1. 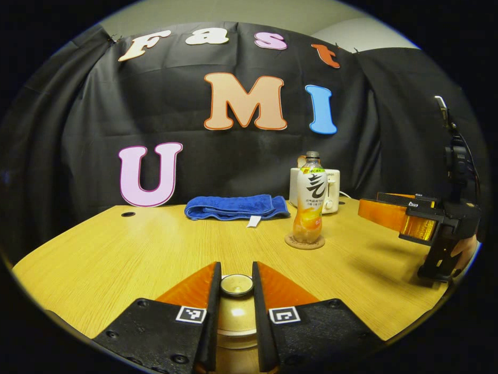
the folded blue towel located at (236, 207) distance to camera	551 mm
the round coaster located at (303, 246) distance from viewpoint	320 mm
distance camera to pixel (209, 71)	583 mm
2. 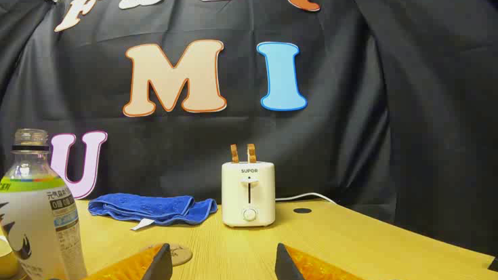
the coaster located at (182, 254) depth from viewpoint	302 mm
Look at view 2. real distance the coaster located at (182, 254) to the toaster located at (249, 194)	215 mm
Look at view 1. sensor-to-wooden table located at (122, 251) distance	247 mm
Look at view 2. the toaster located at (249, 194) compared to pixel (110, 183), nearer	The toaster located at (249, 194)
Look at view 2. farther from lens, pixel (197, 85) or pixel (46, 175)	Pixel (197, 85)
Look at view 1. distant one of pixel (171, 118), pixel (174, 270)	Pixel (171, 118)
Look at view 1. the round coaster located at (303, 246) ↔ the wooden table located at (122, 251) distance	373 mm
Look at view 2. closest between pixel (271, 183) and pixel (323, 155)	Pixel (271, 183)
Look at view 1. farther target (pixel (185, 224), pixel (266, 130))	Pixel (266, 130)
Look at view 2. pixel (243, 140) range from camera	746 mm
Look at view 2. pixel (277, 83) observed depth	753 mm
